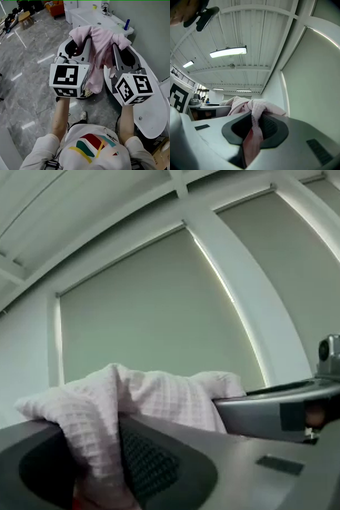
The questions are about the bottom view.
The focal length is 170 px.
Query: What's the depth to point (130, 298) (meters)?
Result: 1.38
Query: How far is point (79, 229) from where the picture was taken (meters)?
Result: 1.25
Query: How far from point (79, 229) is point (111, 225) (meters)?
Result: 0.33
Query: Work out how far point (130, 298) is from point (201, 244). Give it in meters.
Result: 0.73
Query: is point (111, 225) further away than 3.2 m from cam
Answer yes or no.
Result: no
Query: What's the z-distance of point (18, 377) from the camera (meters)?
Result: 1.26
